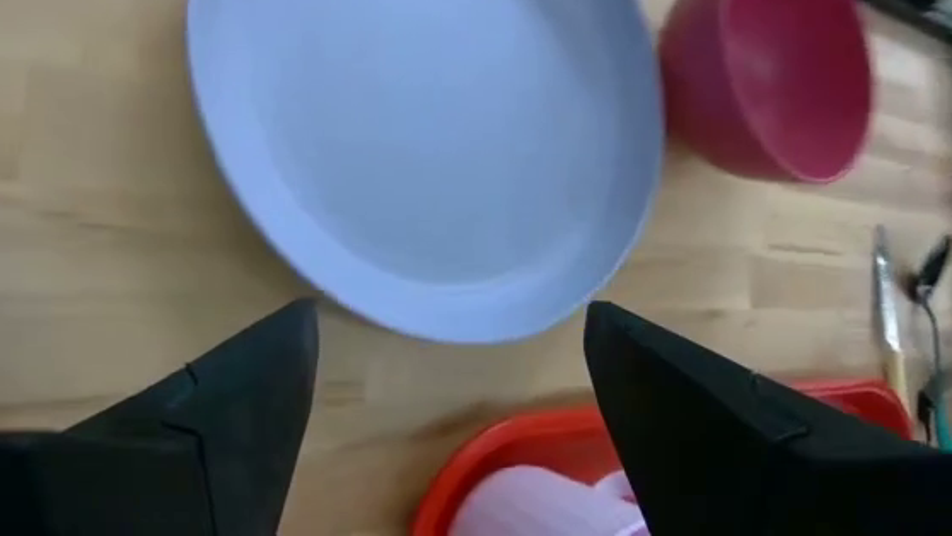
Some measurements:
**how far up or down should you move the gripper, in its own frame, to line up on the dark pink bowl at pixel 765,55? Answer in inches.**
Move the gripper 1.7 inches up.

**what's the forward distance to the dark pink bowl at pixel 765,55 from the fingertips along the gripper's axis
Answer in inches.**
11.6 inches along the approach axis.

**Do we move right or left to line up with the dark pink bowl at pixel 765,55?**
I'd say right.

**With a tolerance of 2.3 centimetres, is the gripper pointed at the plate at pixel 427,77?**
No.

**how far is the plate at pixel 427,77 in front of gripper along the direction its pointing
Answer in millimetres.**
It's 197 millimetres.

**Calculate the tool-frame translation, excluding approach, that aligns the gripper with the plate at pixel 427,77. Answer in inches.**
You'd move 0.1 inches left and 1.3 inches up.

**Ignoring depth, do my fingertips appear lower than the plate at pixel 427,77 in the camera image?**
Yes.

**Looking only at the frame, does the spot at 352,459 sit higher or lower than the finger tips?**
The spot at 352,459 is lower in the frame.

